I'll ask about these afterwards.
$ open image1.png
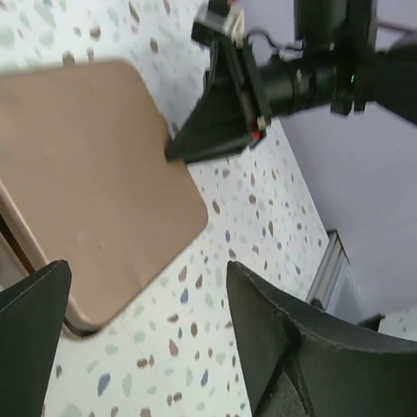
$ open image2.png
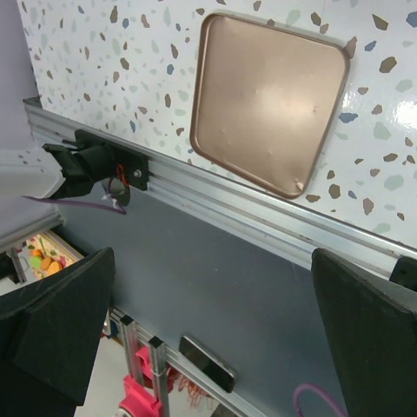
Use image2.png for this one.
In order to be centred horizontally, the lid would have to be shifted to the left.
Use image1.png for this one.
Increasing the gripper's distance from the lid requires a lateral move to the right.
